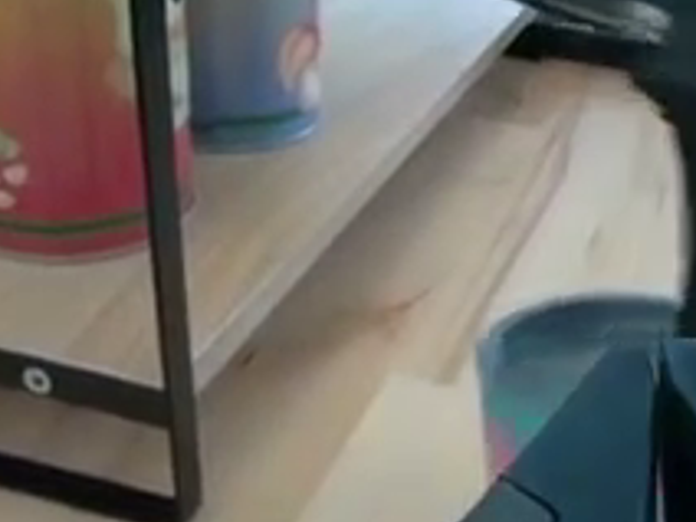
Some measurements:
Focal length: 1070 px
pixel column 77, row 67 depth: 29.2 cm.
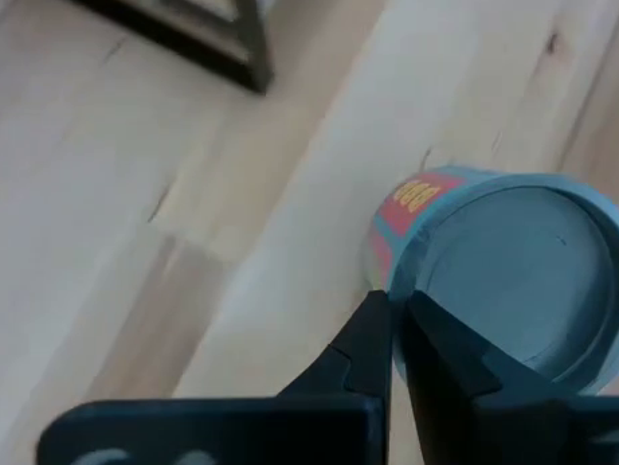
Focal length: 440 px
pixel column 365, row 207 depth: 17.1 cm.
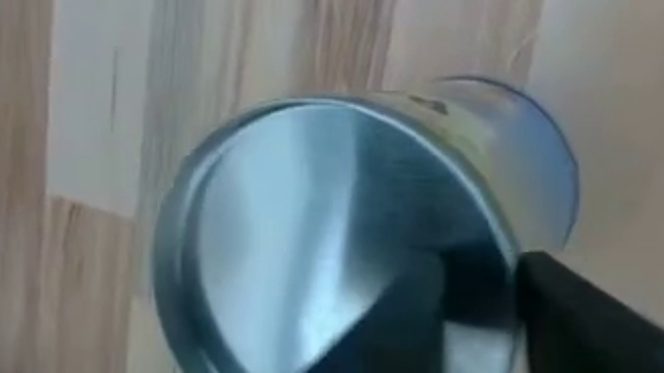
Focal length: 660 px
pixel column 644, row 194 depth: 17.3 cm.
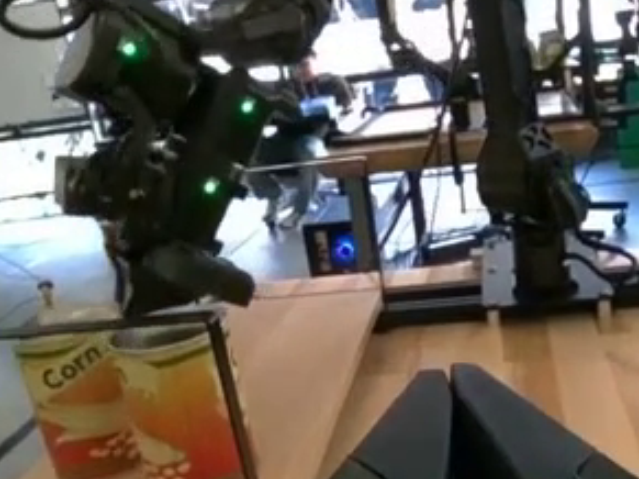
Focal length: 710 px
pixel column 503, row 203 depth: 66.2 cm.
